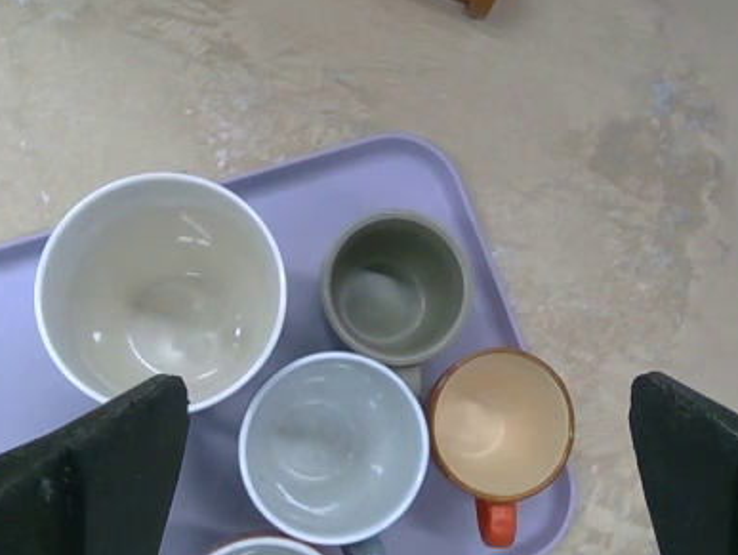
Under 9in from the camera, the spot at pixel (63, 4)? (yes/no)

No.

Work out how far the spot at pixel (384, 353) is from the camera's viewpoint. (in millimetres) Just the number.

337

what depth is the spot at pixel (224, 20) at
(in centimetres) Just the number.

39.2

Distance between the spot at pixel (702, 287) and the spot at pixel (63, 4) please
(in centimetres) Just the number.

36.3

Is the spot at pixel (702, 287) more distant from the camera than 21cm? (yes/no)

Yes.

